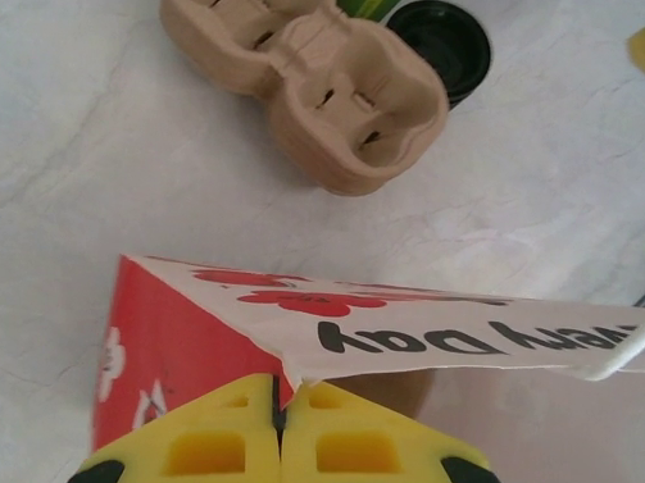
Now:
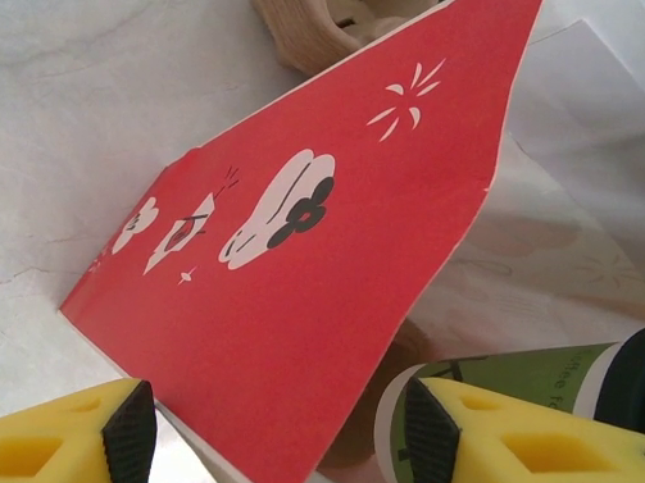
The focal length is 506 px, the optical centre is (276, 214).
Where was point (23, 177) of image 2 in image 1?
[56, 278]
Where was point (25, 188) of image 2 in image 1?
[60, 287]
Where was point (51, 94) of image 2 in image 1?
[52, 205]
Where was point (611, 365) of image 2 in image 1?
moved
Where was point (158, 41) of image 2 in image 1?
[117, 125]
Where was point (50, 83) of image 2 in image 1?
[48, 197]
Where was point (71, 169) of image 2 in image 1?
[89, 257]
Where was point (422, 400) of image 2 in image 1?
on the gripper
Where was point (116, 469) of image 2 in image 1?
on the gripper
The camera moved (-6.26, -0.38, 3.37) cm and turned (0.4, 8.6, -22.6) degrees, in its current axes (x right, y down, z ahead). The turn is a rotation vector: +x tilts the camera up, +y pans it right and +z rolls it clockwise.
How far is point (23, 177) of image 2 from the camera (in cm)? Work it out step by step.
In image 1: (56, 278)
Lens distortion: small
Without the rotation = (56, 278) rotated by (-0.4, -8.6, 22.6) degrees = (-49, 174)
Parallax in x = -49 - 23 = -72 px
Pixels from centre = -49 - 276 = -325 px
Depth = (focal length * move right - pixels from centre * move ahead) / parallax = (506 * (-6.26) - (-325) * 3.37) / (-72) = (-3167.56 - (-1095.25)) / (-72) = -2072.31 / (-72) = 28.8 cm
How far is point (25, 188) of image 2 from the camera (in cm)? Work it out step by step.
In image 1: (60, 287)
Lens distortion: small
Without the rotation = (60, 287) rotated by (-0.4, -8.6, 22.6) degrees = (-49, 185)
Parallax in x = -49 - 25 = -74 px
Pixels from centre = -49 - 276 = -325 px
Depth = (focal length * move right - pixels from centre * move ahead) / parallax = (506 * (-6.26) - (-325) * 3.37) / (-74) = (-3167.56 - (-1095.25)) / (-74) = -2072.31 / (-74) = 28.0 cm
